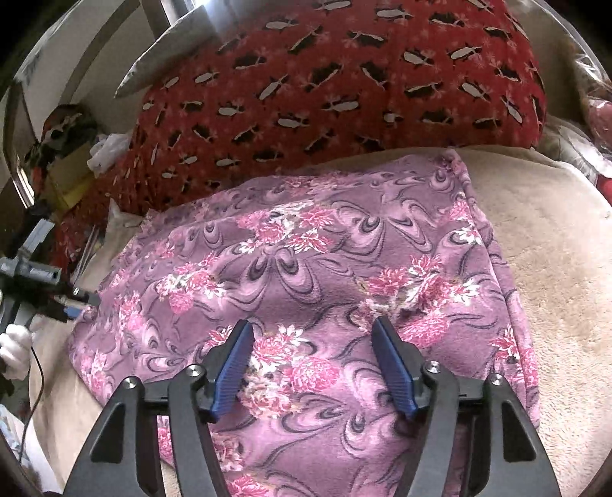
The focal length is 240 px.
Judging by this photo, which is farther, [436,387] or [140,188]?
[140,188]

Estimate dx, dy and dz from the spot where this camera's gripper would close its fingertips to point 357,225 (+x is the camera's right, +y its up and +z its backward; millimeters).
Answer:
(30, 59, -20)

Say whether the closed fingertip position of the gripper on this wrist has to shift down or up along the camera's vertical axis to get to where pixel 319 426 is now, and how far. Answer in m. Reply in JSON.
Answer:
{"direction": "down", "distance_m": 0.035}

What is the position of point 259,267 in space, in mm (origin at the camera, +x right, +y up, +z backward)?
(-33, -5, -152)

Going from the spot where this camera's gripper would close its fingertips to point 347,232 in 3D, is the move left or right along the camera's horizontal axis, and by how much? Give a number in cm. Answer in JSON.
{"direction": "right", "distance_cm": 2.3}

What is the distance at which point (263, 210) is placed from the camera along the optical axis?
183 mm

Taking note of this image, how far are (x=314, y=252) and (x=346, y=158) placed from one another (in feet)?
0.623

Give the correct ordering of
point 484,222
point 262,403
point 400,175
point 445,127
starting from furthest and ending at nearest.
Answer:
point 445,127 > point 400,175 > point 484,222 > point 262,403

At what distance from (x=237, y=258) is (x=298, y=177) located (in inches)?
4.66

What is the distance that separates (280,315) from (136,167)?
0.561 metres

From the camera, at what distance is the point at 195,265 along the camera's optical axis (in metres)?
0.179

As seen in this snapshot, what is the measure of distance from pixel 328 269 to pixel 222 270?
8.0 centimetres

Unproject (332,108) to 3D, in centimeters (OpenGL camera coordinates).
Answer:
(3.4, 22.0, -29.1)

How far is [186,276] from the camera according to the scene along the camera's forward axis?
17.2 centimetres

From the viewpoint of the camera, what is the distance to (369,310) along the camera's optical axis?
0.401ft

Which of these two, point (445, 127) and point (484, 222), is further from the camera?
point (445, 127)

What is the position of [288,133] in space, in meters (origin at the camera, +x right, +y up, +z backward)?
(-0.033, 0.198, -0.332)

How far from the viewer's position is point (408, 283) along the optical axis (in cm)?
12.2

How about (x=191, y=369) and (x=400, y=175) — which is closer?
(x=191, y=369)

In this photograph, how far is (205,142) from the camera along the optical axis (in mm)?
362

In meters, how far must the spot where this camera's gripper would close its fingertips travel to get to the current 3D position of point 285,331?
0.015

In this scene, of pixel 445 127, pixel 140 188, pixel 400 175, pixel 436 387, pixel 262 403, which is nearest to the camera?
pixel 436 387

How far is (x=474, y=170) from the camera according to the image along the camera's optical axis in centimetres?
18.3

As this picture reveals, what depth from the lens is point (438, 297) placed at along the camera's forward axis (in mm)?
107

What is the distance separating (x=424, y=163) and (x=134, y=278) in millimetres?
311

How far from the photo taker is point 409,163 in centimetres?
18.9

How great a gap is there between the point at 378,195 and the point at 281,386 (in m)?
0.142
